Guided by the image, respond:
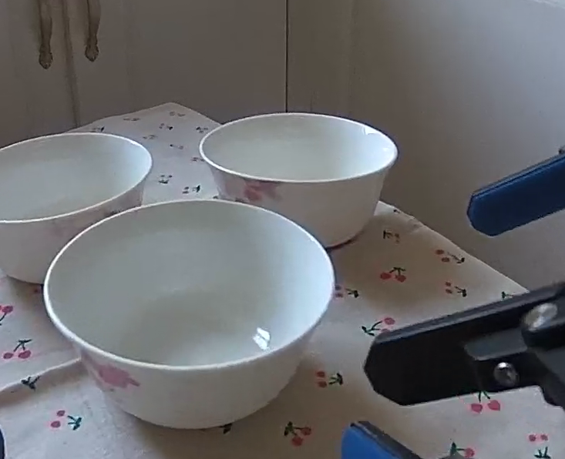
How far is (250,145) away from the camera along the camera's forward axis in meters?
0.361

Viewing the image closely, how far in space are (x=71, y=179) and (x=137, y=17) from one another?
0.485 metres

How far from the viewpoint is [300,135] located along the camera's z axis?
1.216ft

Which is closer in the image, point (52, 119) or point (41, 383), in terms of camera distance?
point (41, 383)

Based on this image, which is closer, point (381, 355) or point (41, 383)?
point (381, 355)

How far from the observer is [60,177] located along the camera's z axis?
33.1cm

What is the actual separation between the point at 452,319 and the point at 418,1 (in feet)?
2.279

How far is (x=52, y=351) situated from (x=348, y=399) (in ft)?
0.442

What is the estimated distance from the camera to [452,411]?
22.3 centimetres

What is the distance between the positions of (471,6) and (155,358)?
2.009ft

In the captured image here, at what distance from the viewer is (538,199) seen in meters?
0.194

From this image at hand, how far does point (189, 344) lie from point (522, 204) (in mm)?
154

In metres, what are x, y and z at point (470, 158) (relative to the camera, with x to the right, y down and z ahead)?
(0.253, -0.098, 0.738)

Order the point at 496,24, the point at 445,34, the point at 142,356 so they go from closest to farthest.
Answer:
the point at 142,356 < the point at 496,24 < the point at 445,34

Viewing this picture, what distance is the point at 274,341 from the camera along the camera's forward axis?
0.249 meters

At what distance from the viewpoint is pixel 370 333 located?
0.266m

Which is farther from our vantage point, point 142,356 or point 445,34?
point 445,34

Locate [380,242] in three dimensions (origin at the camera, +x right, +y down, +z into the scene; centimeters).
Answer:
(5.8, 0.7, 33.5)

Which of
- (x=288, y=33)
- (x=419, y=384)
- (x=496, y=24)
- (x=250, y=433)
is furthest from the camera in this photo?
(x=288, y=33)

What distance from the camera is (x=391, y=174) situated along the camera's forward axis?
0.855 m

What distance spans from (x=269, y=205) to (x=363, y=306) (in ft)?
0.226

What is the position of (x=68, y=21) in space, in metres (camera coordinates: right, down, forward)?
(-0.263, -0.276, 0.671)

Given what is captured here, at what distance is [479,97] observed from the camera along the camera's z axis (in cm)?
69.8
